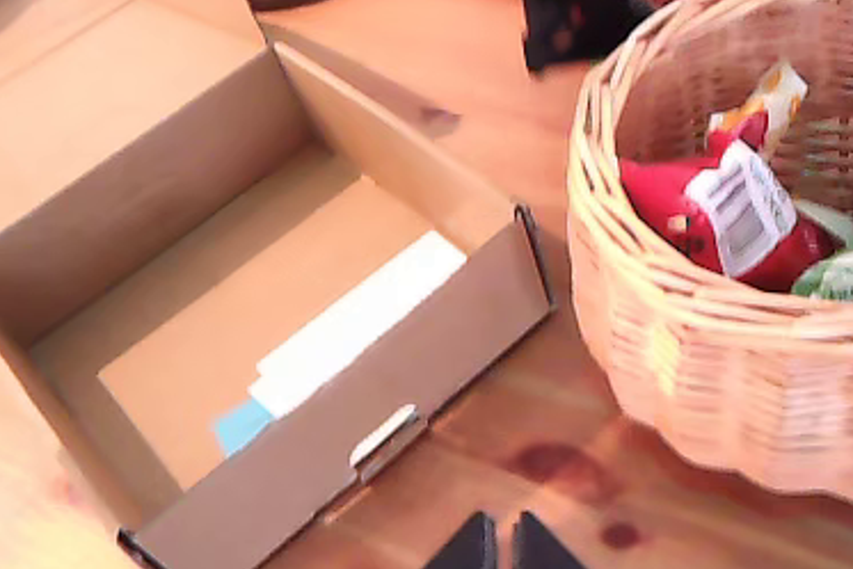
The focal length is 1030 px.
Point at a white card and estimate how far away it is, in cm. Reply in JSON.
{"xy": [355, 318], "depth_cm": 48.1}
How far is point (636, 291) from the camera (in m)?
0.318
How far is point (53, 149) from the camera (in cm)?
55.0
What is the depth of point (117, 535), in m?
0.351
